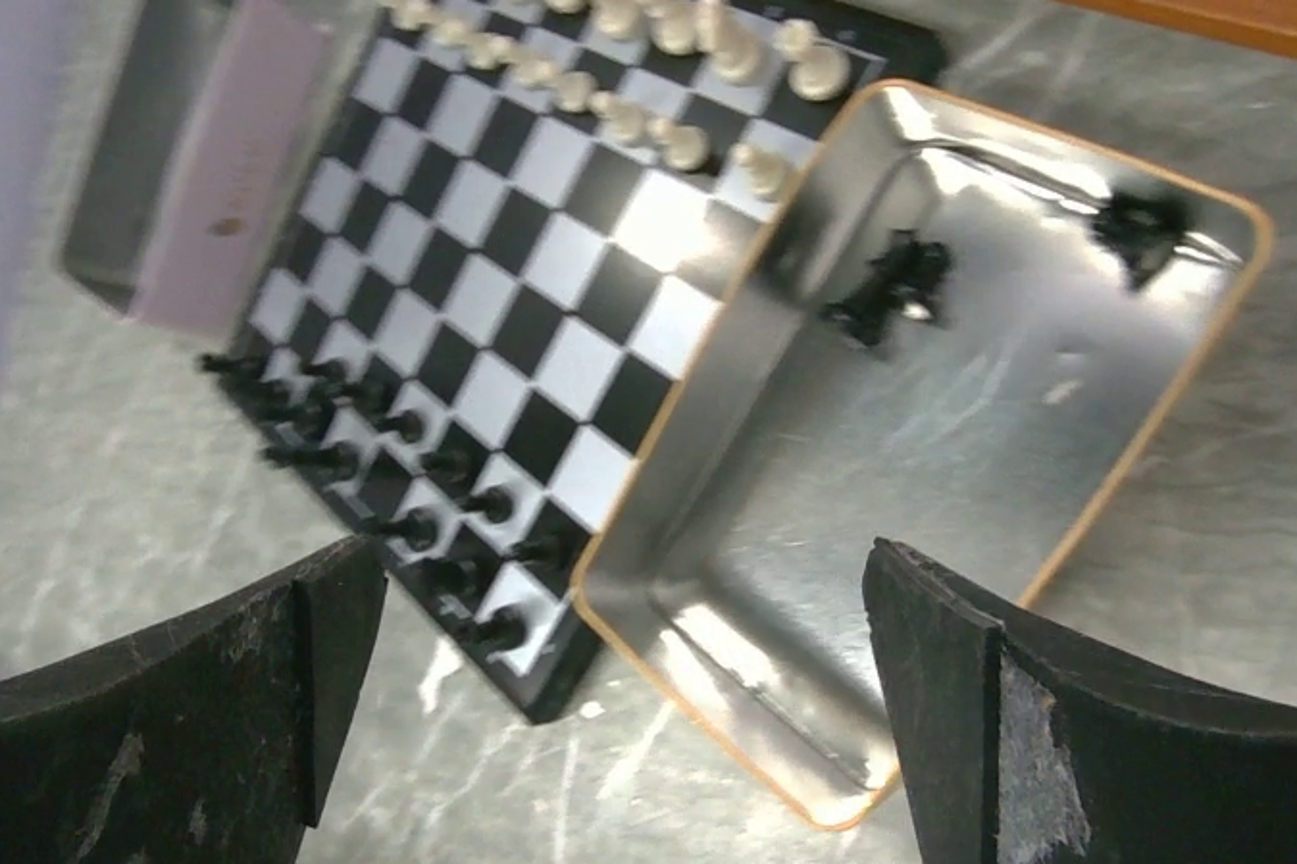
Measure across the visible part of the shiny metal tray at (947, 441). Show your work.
Real size ≈ 19.2 cm
Opposite edges: (699, 719), (1083, 143)
Apparent size = sqrt((1083 - 699)^2 + (719 - 143)^2) = 692 px
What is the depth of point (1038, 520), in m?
0.25
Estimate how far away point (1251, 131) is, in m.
0.23
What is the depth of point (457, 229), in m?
0.37
